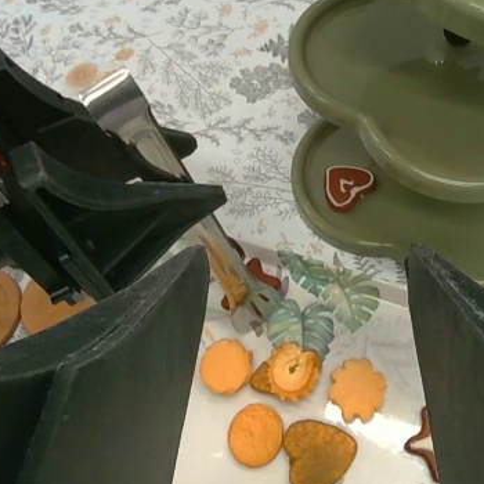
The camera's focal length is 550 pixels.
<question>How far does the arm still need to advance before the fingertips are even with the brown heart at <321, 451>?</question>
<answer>0.9 inches or so.</answer>
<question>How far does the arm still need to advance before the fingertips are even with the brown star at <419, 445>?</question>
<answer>1.0 inches or so.</answer>
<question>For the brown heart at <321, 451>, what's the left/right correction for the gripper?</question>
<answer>Around 0.3 inches to the right.</answer>
